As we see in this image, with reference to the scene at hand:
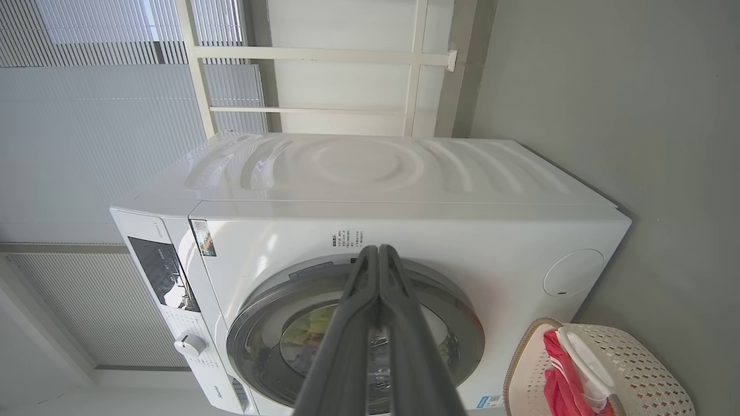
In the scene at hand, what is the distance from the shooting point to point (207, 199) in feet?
1.35

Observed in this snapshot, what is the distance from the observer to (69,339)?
1.64 meters

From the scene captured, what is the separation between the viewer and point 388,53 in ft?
2.96

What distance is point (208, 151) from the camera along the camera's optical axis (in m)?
0.56

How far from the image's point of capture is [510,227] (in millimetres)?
394

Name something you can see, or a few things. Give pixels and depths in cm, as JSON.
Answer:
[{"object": "white railing", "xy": [324, 54], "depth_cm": 90.1}, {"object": "machine", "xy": [405, 191], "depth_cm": 44.3}]

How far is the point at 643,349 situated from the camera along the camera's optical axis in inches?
14.56

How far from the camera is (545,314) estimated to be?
495mm

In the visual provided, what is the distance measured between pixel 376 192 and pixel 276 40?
0.80m

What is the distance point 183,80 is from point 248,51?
31.8cm

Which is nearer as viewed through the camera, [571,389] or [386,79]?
[571,389]

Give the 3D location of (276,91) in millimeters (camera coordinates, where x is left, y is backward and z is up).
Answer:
(335, -985, 410)

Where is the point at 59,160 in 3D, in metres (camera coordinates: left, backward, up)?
(1.313, -1.110, 0.198)

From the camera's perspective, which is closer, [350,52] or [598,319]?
[598,319]

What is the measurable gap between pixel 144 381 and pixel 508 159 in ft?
8.11

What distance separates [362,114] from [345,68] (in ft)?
0.54

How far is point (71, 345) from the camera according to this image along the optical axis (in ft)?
5.43

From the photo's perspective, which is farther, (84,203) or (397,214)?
(84,203)
